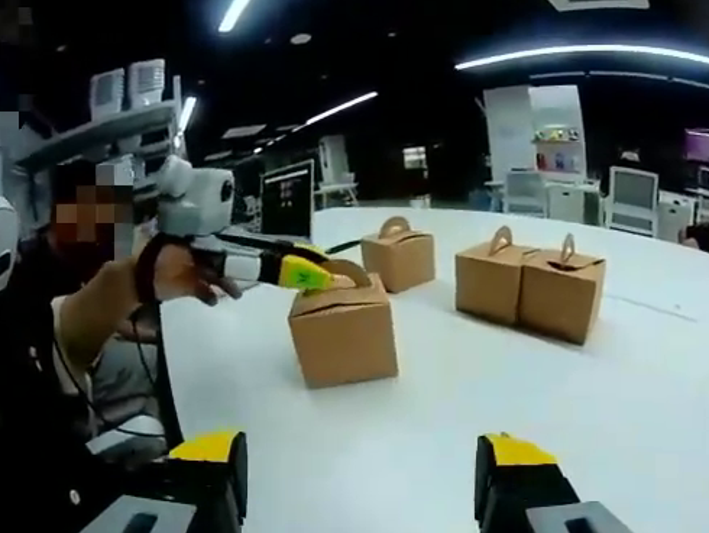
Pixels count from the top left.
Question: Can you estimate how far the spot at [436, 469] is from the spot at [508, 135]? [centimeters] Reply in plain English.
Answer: I get 560.4 cm.

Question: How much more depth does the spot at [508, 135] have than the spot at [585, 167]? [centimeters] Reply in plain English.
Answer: 160.6 cm more distance.

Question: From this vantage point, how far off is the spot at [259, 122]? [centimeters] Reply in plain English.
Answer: It's about 513.0 cm away.

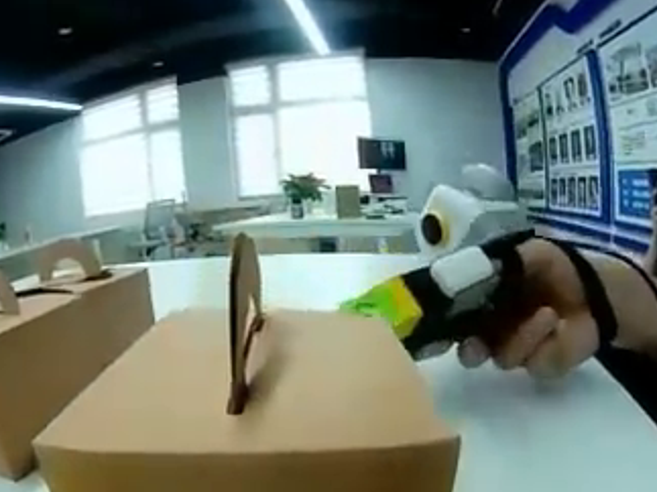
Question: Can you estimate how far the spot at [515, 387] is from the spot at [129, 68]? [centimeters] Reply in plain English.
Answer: I get 517.0 cm.

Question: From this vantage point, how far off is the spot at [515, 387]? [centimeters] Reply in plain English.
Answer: It's about 27.9 cm away.

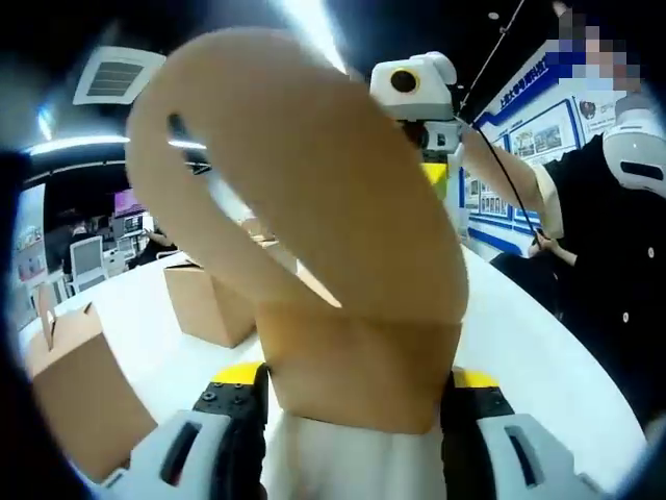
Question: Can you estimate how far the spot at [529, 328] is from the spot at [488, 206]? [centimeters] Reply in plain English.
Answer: I get 306.9 cm.

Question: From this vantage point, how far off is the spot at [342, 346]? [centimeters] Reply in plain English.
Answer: It's about 9.0 cm away.

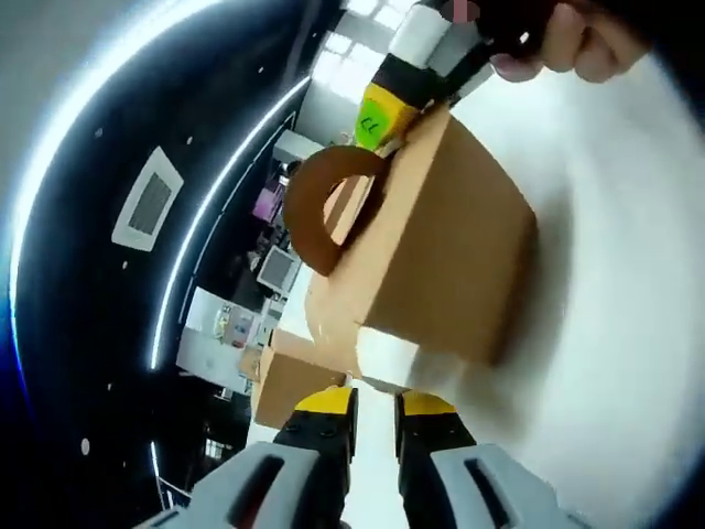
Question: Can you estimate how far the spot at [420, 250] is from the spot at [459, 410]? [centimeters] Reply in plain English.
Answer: I get 9.5 cm.

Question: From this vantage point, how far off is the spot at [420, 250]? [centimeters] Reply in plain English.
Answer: It's about 7.6 cm away.

